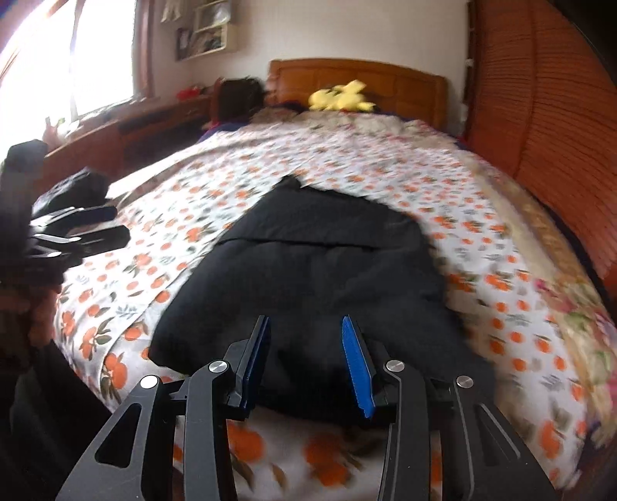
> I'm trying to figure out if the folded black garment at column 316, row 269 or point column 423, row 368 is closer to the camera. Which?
point column 423, row 368
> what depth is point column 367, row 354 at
approx. 8.3 centimetres
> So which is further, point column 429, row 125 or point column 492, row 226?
point column 429, row 125
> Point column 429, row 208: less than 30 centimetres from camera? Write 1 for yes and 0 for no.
0
